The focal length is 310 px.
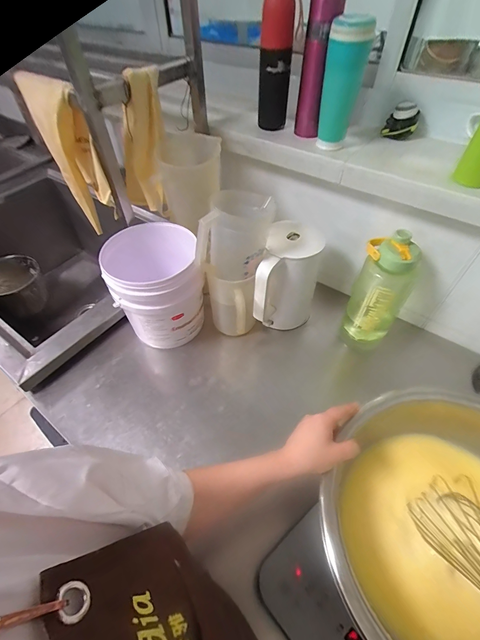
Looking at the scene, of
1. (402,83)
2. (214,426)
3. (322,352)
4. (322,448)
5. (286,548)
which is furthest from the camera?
(322,352)

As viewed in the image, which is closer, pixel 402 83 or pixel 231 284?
pixel 231 284

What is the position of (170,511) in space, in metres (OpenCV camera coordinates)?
(-0.082, 0.227, 0.341)

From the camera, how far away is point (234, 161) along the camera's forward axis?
837mm

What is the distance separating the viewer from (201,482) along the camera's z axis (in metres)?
0.38

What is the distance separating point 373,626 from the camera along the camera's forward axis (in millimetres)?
310

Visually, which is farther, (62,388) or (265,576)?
(62,388)

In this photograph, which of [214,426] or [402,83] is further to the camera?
[402,83]

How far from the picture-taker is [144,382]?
722 millimetres

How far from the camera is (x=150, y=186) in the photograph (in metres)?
0.67

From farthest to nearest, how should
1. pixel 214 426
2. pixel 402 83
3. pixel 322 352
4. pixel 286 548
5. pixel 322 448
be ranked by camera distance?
pixel 322 352 → pixel 402 83 → pixel 214 426 → pixel 286 548 → pixel 322 448

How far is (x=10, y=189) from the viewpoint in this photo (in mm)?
1198

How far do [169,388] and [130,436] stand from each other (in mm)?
136

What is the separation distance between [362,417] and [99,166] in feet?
2.37

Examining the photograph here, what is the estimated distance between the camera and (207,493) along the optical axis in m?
0.38

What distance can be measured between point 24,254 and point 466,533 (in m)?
1.52

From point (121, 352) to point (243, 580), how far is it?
1.809ft

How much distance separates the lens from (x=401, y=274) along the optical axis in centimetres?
64.7

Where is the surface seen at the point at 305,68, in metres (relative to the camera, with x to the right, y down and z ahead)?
(0.132, -0.514, 0.678)

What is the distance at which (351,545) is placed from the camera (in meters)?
0.48

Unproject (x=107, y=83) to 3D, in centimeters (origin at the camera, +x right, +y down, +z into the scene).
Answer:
(-26.0, -45.4, 62.4)

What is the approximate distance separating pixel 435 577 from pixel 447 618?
45 mm

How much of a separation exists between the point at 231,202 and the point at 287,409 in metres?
0.48
